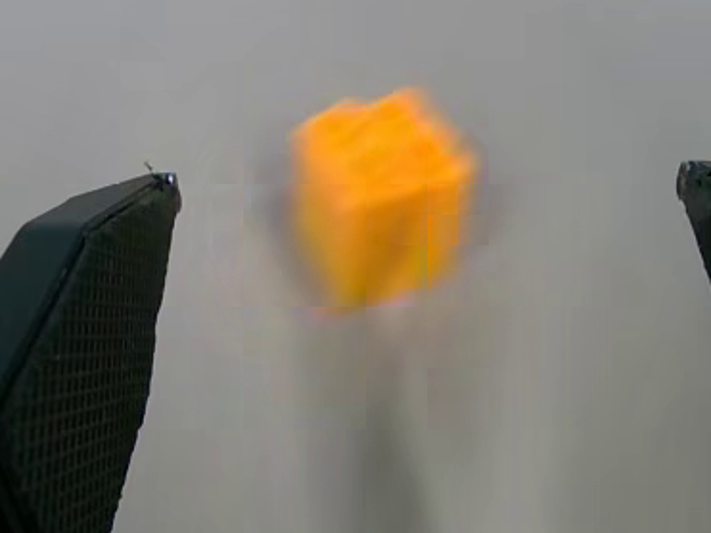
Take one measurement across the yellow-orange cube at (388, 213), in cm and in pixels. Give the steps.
Real span ≈ 5.0 cm
Endpoints: (365, 102), (406, 294)
Span in the image = √((406 − 365)² + (294 − 102)²) = 196 px
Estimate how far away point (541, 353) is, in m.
0.19
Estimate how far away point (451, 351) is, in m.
0.19
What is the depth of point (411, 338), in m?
0.19
